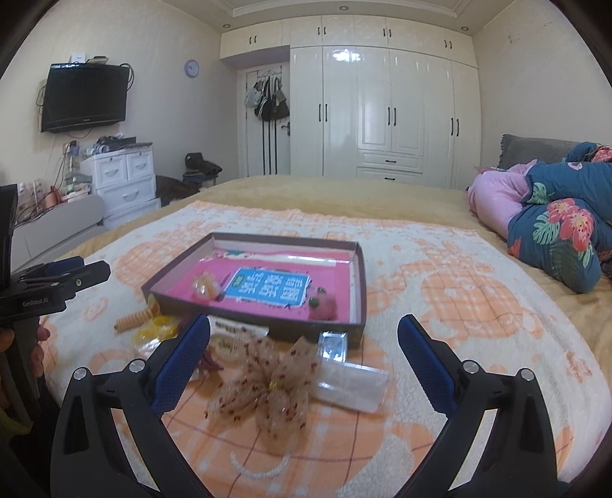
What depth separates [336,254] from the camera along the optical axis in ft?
1.432

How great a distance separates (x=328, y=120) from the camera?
241.1 centimetres

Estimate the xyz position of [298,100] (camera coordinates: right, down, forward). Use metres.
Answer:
(-0.061, -1.787, 2.377)

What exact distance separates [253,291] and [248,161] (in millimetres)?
3416

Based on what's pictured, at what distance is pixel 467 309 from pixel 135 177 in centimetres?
186.7

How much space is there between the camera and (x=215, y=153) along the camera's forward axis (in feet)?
9.041

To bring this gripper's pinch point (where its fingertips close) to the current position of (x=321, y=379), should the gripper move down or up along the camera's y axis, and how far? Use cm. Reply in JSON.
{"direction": "down", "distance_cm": 7.3}

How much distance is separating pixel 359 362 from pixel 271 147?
3.393m

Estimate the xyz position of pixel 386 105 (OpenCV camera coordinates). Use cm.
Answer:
(94.6, -166.7, 217.6)

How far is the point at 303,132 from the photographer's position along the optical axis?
2529mm

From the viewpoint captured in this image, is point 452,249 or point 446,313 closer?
point 446,313

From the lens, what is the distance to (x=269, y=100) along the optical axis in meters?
2.798

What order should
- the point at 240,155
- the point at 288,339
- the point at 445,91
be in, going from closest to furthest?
the point at 288,339 < the point at 445,91 < the point at 240,155

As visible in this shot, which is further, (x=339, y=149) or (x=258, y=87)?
(x=258, y=87)

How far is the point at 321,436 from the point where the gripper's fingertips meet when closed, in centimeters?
11.2

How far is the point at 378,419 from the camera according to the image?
15.5cm

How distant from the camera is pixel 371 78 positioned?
6.803ft

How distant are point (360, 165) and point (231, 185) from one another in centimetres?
175.3

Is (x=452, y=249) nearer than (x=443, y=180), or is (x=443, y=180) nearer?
(x=452, y=249)

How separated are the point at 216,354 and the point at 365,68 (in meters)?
2.981

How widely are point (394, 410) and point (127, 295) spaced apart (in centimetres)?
40.5

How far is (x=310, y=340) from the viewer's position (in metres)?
0.246

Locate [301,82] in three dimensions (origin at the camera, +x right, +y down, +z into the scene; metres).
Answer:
(-0.029, -2.006, 2.266)

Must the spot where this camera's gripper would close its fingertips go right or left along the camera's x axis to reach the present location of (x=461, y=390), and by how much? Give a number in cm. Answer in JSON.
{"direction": "right", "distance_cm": 4.9}

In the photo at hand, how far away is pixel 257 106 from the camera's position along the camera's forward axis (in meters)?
2.887

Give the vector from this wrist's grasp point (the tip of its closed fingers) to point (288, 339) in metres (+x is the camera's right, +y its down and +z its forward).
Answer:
(-0.018, 0.062, 0.122)

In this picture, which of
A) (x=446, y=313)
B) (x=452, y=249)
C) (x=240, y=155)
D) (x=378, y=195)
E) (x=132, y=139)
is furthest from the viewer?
(x=240, y=155)
